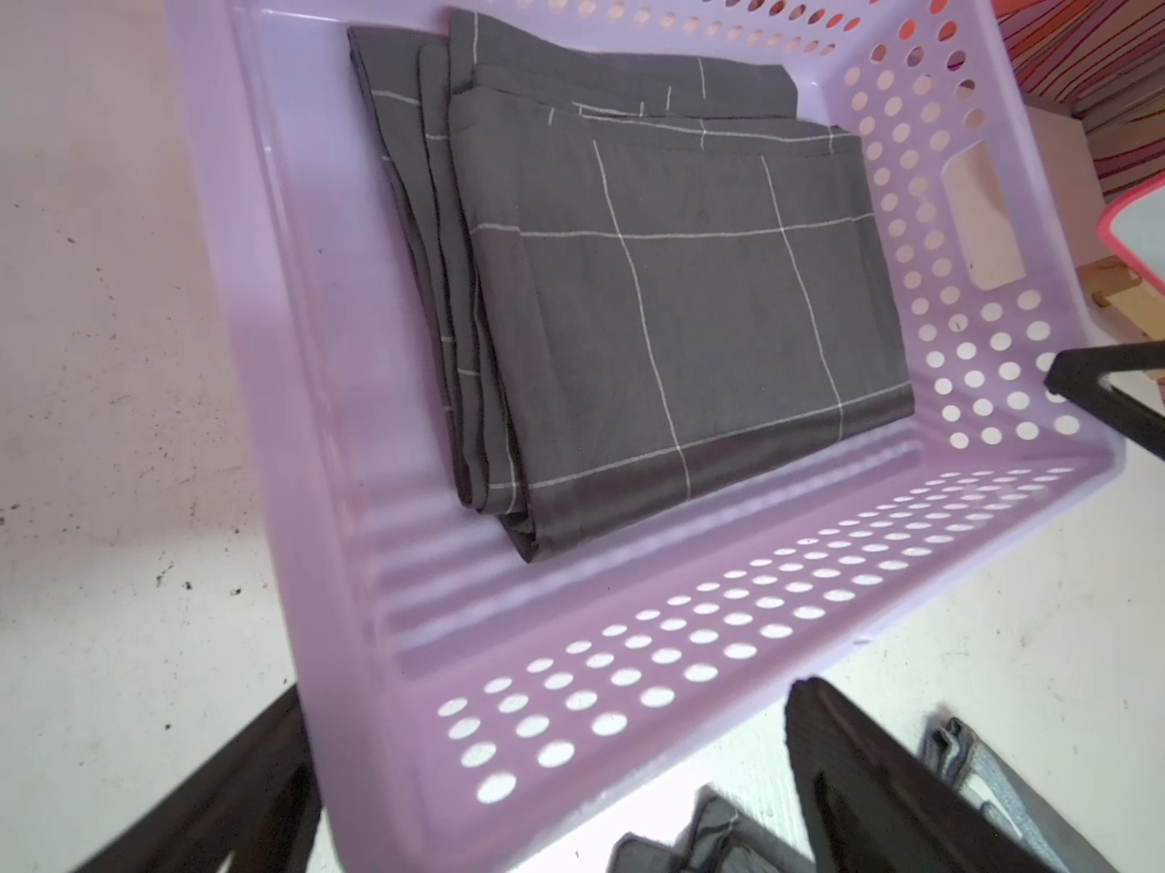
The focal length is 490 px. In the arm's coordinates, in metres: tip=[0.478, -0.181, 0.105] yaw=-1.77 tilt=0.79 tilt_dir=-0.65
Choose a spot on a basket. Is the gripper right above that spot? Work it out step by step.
Basket: pixel (444, 641)
Spot straight below the gripper: (462, 636)
Offset right in the image ≈ -0.006 m
Offset up in the image ≈ -0.001 m
Image right, in the arm's axes = (cos(yaw), sin(yaw)) = (cos(-1.77), sin(-1.77)) = (-0.198, -0.980)
Image up, in the arm's axes = (-sin(yaw), cos(yaw)) = (0.980, -0.198)
Move = offset right × image right + offset up × image up = -0.006 × (-0.198, -0.980) + (-0.001) × (0.980, -0.198) = (0.000, 0.006) m
Goal = tip + move = (0.478, -0.181) + (0.000, 0.006) = (0.478, -0.175) m
Length of the move = √(0.000² + 0.006²) = 0.006 m
Lined up (within 0.02 m)? 0.006 < 0.02, so yes
